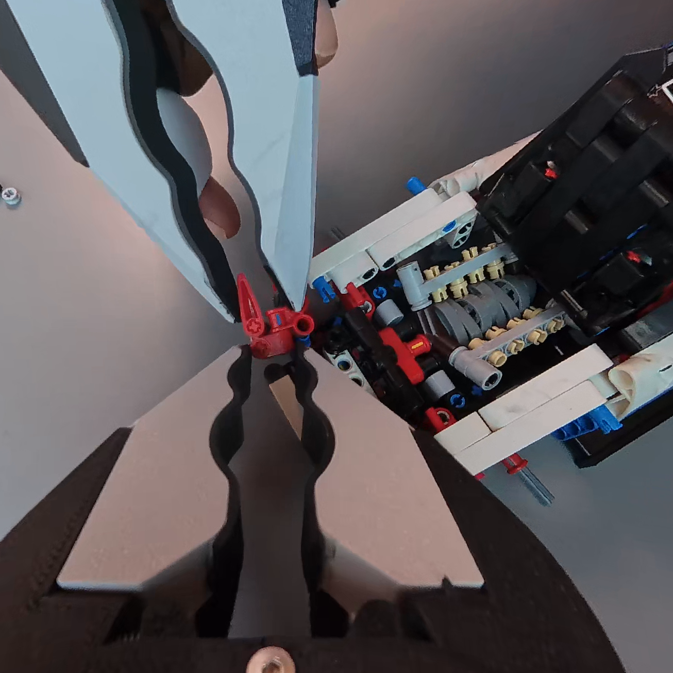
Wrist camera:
Which one is deeper in the image, the spot at x=13, y=463 or the spot at x=56, y=305? Reply in plain English.
In terms of distance to the camera, between the spot at x=56, y=305 and the spot at x=13, y=463 the larger belongs to the spot at x=56, y=305.
What's the distance between the spot at x=503, y=102 and the spot at x=231, y=240? Reply in plain English.
The spot at x=231, y=240 lies at a distance from the spot at x=503, y=102 of about 16.2cm.
67cm: is the spot at x=476, y=21 farther than that from the camera? Reply YES or NO.
NO.
What is the distance between the camera and the spot at x=231, y=240? Reply in plain English.
Seen from the camera, the spot at x=231, y=240 lies at a depth of 19.9cm.
Is the spot at x=37, y=405 less than 12cm from the camera? Reply YES or NO.
NO.
How far from the camera would you say the spot at x=114, y=423 is? Reply in plain English.
From where the picture was taken, the spot at x=114, y=423 is about 15.5cm away.
Judge whether the spot at x=503, y=102 lies more than 32cm away from the camera. Reply YES or NO.
NO.
Distance of the spot at x=56, y=305 relative to the spot at x=476, y=21? Reply in plain English.
A straight line from the spot at x=476, y=21 to the spot at x=56, y=305 would be 27.9cm long.
